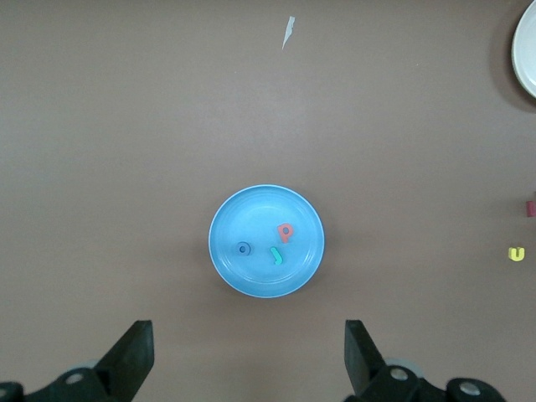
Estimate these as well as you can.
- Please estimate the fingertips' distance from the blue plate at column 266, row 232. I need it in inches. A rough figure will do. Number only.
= 16
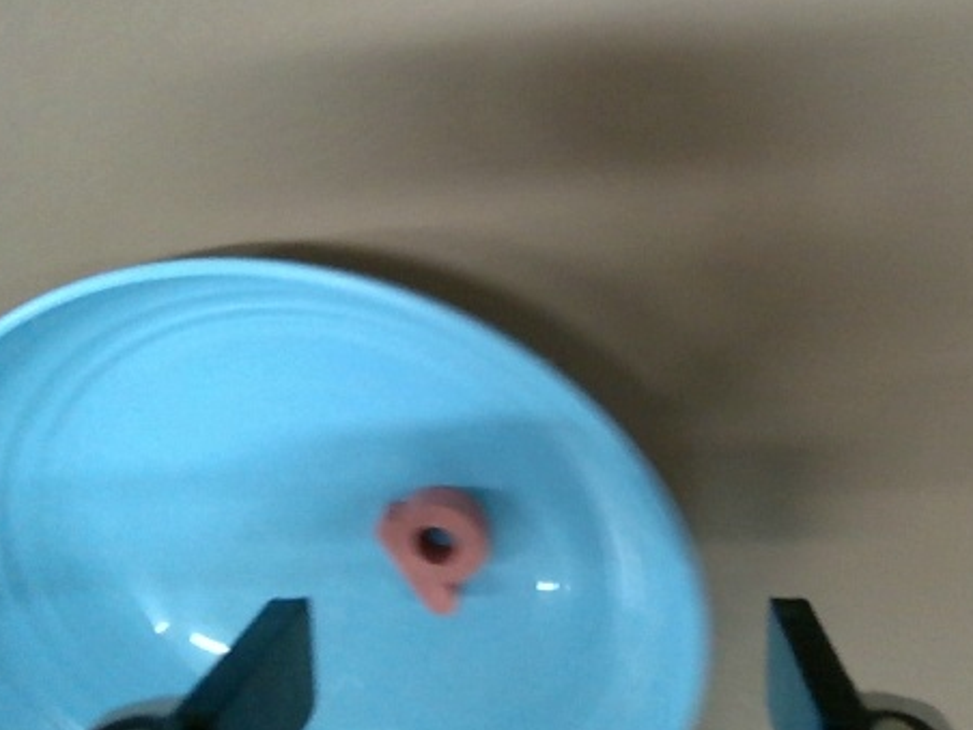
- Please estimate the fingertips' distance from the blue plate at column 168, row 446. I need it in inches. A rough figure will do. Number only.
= 4
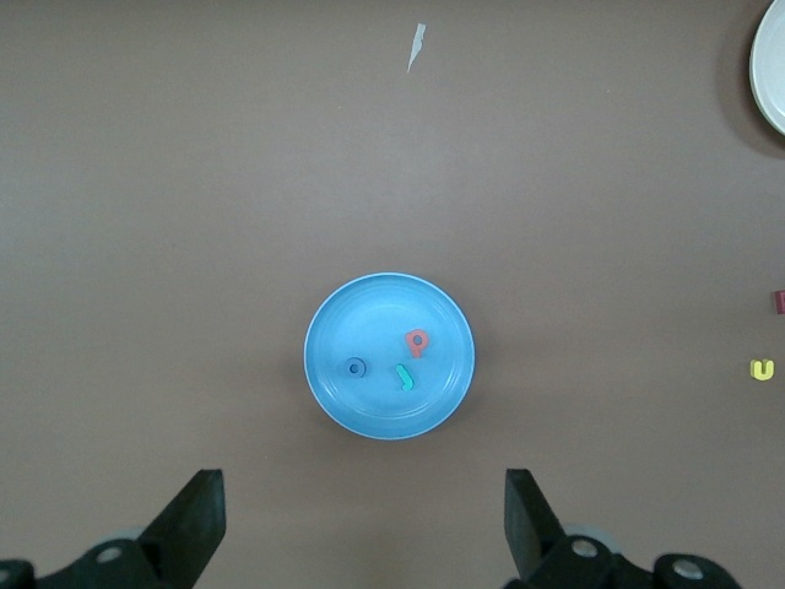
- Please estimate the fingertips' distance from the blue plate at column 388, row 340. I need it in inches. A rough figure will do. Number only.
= 16
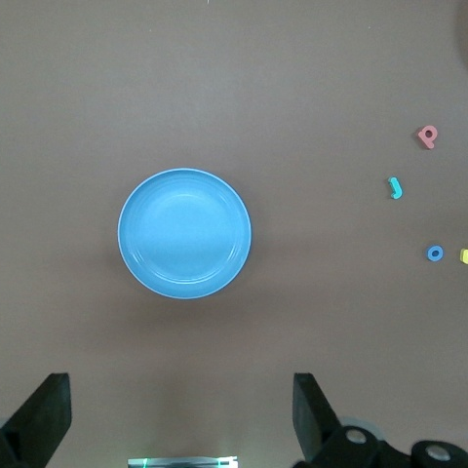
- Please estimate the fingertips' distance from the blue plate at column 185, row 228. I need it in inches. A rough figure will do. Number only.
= 17
